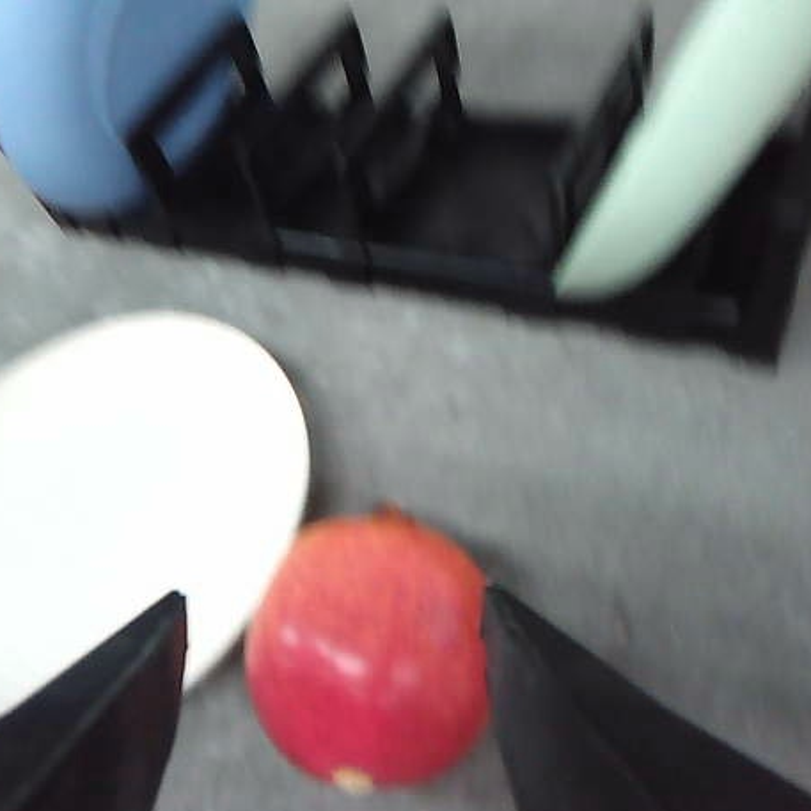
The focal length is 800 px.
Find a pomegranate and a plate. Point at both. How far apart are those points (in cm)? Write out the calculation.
Pomegranate: pixel (364, 652), depth ≈ 21.1 cm
Plate: pixel (125, 469), depth ≈ 37.2 cm
Gap in the image plane ≈ 11.1 cm
Depth gap = 37.2 − 21.1 = 16.1 cm
Total distance = √(gap in the image plane² + depth gap²) = √(11.1² + 16.1²) = 19.6 cm
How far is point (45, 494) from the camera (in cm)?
37.9
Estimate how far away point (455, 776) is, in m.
0.255
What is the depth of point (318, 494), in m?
0.331
